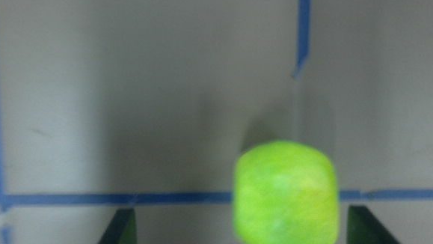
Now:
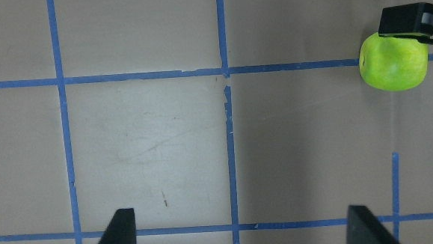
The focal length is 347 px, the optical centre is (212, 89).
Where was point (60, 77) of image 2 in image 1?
out of view
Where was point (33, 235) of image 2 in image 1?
out of view
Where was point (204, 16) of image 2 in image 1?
out of view
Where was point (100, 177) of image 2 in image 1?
out of view
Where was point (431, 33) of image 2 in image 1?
moved
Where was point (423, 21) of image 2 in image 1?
moved
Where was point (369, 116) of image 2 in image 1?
out of view
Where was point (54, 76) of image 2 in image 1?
out of view
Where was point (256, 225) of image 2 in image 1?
out of view
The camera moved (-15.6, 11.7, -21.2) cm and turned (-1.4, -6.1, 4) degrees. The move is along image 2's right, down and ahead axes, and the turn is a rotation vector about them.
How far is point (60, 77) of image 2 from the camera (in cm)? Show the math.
Match in image 1: out of view, so can't triangulate
Estimated depth ≈ 50.1 cm
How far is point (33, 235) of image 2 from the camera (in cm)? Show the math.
Match in image 1: out of view, so can't triangulate
Estimated depth ≈ 53.1 cm
